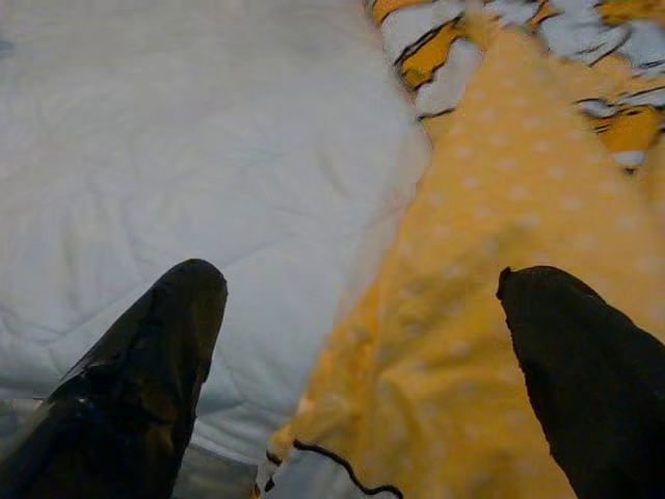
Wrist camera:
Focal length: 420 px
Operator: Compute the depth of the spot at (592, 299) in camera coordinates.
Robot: The camera is 7.9 cm from the spot at (592, 299).
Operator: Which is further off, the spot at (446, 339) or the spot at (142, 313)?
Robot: I'd go with the spot at (446, 339).
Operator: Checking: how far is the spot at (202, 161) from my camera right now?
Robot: Maybe 38.9 cm.
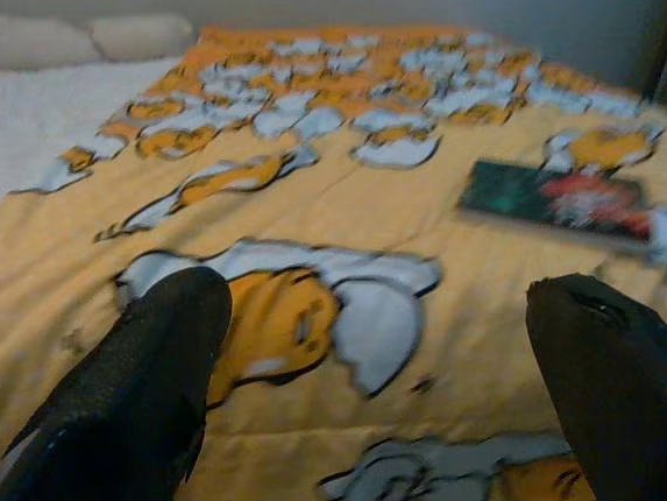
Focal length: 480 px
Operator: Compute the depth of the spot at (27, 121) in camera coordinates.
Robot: The camera is 94.1 cm from the spot at (27, 121).
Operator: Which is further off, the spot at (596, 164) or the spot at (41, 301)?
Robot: I'd go with the spot at (596, 164).
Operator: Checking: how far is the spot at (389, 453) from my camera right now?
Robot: Maybe 48.8 cm.
